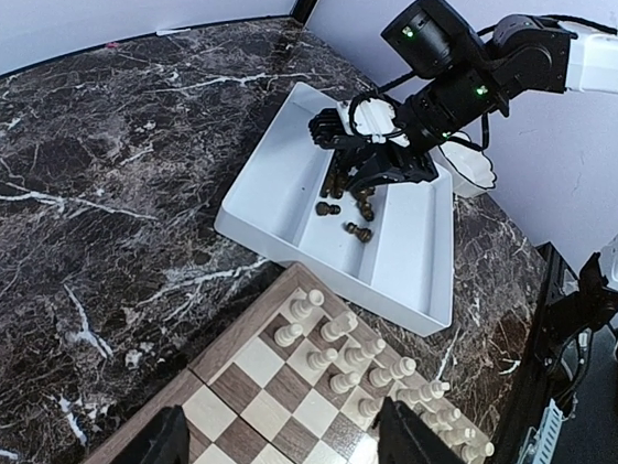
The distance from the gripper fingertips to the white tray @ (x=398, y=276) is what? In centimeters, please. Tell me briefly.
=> Something like 34.8cm.
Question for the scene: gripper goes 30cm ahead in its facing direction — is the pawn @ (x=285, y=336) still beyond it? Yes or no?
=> No.
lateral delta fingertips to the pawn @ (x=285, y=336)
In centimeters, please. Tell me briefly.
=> For the pawn @ (x=285, y=336): 0.5cm right.
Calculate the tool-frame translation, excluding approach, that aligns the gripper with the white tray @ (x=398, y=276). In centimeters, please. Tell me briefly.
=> You'd move 13.6cm right and 13.6cm down.
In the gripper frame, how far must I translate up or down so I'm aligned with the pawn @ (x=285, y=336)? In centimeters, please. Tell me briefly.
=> Go 10.9cm down.
